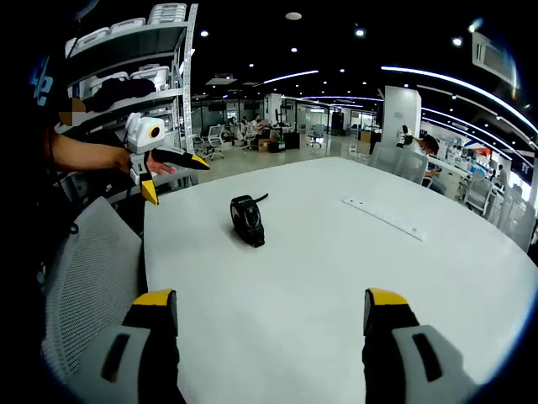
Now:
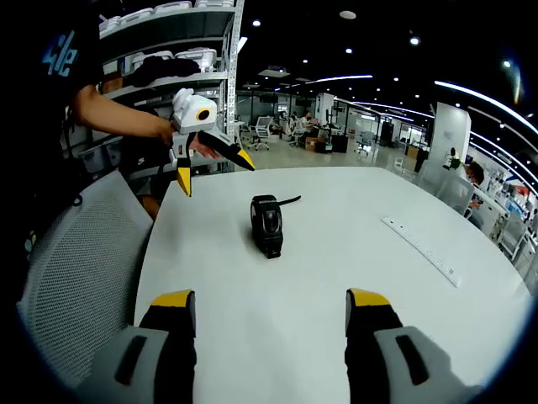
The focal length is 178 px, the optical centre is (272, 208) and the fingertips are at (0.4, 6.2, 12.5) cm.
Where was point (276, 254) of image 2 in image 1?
[261, 242]
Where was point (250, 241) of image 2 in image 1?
[235, 237]
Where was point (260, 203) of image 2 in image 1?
[239, 203]
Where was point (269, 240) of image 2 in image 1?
[253, 231]
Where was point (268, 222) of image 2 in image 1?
[250, 217]
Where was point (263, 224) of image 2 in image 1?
[246, 219]
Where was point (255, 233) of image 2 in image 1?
[238, 230]
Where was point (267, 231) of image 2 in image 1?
[250, 225]
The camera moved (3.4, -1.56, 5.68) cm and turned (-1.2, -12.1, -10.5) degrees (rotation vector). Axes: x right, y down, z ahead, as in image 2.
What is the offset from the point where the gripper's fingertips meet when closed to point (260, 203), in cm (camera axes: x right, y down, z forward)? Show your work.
In image 1: (239, 203)
Lens distortion: small
With the camera's turn undone = (239, 203) rotated by (1.2, 12.1, 10.5) degrees = (279, 197)
Disparity in x = 279 - 260 = 19 px
Pixels from centre = 279 - 272 = 7 px
Depth = (focal length * move right - pixels from centre * move ahead) / disparity = (178 * 3.4 - 7 * 5.68) / 19 = (605.2 - 39.76) / 19 = 565.44 / 19 = 29.8 cm
Right of the camera = (x - centre x) * depth / focal length = (260 - 272) * 29.8 / 178 = -2.0 cm
Down from the camera = (y - centre y) * depth / focal length = (203 - 208) * 29.8 / 178 = -0.8 cm
Offset = (right, down, depth) - fingertips = (-2.0, -0.8, 29.8) - (0.4, 6.2, 12.5) = (-2.4, -7.0, 17.3) cm
Is that point where the fingertips would close? no
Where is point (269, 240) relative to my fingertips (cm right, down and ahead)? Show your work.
In image 1: (253, 231)
Lens distortion: small
With the camera's turn undone = (253, 231) rotated by (1.2, 12.1, 10.5) degrees = (287, 227)
Disparity in x = 287 - 269 = 18 px
Pixels from centre = 287 - 272 = 15 px
Depth = (focal length * move right - pixels from centre * move ahead) / disparity = (178 * 3.4 - 15 * 5.68) / 18 = (605.2 - 85.2) / 18 = 520 / 18 = 28.9 cm
Right of the camera = (x - centre x) * depth / focal length = (269 - 272) * 28.9 / 178 = -0.5 cm
Down from the camera = (y - centre y) * depth / focal length = (240 - 208) * 28.9 / 178 = 5.2 cm
Offset = (right, down, depth) - fingertips = (-0.5, 5.2, 28.9) - (0.4, 6.2, 12.5) = (-0.9, -1.0, 16.4) cm
Is that point where the fingertips would close? no
